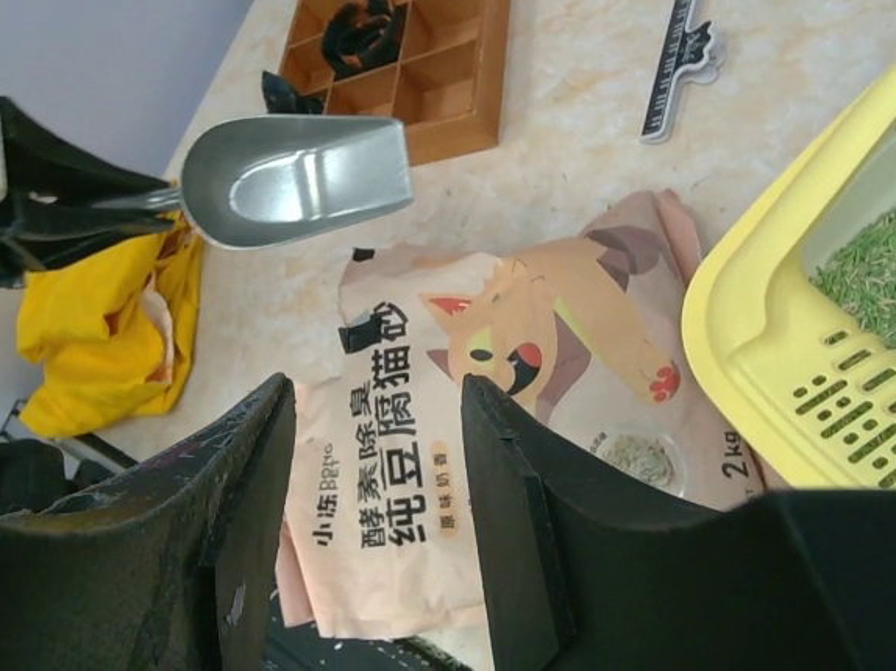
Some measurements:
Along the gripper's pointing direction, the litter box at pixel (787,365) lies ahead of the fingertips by 0.075 meters.
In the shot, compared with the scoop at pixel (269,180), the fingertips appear lower.
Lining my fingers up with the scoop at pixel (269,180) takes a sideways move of 0.077 meters to the left.
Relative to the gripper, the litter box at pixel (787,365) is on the right.
